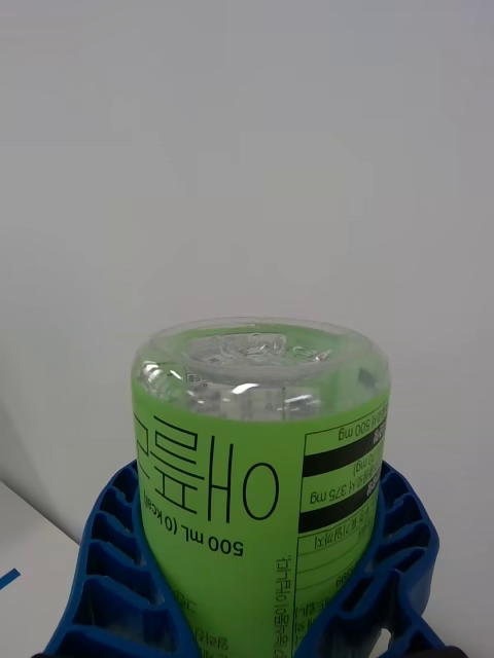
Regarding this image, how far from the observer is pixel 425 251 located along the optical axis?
0.250m

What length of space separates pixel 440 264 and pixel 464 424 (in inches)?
4.14

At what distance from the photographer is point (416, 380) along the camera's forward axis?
272mm

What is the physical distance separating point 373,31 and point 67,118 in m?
0.281

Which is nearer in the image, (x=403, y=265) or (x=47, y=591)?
(x=403, y=265)

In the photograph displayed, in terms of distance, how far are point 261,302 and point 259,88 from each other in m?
0.152

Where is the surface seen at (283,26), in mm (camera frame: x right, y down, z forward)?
(27, -200, 260)

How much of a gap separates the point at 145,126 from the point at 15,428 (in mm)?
494

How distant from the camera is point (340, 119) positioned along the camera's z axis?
0.257 m

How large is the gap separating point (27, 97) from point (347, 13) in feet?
1.054

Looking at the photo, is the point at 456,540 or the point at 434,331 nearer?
the point at 434,331

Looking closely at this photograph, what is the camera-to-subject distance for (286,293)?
1.012 ft

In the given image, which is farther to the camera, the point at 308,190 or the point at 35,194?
the point at 35,194

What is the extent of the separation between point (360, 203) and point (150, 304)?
212mm

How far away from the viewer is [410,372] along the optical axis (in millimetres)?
273

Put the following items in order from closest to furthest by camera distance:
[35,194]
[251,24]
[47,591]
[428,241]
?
[428,241]
[251,24]
[35,194]
[47,591]

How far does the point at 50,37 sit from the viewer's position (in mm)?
361

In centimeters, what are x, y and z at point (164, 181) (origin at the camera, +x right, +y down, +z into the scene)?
(-6.6, -12.6, 33.8)

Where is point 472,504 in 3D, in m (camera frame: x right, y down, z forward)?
(0.158, 0.118, 0.274)

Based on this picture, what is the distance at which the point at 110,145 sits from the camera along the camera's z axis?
35.7 cm

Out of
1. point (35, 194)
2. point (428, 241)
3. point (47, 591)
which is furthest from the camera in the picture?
point (47, 591)

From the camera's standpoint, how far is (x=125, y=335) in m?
0.414

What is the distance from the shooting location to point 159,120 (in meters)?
0.325
